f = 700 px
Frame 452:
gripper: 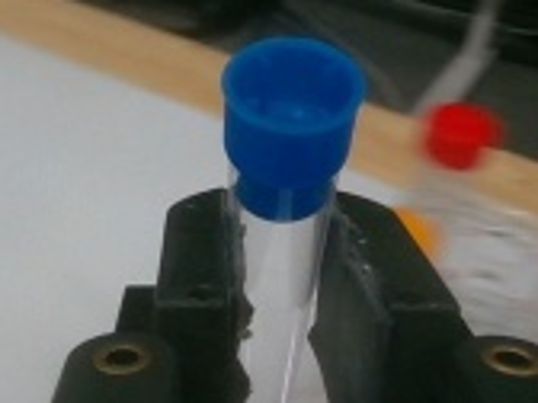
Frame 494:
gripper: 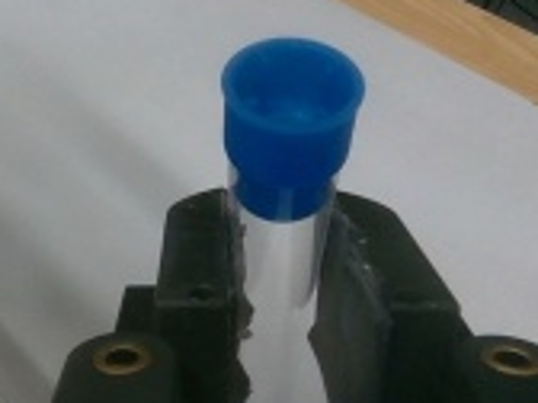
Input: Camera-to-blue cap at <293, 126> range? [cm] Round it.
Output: 7 cm
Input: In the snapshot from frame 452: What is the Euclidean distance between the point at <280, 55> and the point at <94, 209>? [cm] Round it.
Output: 29 cm
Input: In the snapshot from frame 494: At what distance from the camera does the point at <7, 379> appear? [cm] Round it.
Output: 25 cm
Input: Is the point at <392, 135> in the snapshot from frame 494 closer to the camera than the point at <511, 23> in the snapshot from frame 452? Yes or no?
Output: Yes
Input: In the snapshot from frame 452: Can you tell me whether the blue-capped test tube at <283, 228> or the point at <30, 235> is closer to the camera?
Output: The blue-capped test tube at <283, 228>
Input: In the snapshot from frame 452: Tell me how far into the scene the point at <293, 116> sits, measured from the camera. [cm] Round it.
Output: 7 cm
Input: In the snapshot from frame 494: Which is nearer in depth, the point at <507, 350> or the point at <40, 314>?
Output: The point at <507, 350>
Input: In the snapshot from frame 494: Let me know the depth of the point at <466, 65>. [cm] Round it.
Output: 45 cm
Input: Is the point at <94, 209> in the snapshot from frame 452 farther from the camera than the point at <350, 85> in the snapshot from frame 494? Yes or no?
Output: Yes
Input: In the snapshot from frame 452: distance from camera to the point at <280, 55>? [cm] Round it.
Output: 7 cm
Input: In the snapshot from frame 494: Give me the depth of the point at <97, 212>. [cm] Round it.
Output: 31 cm
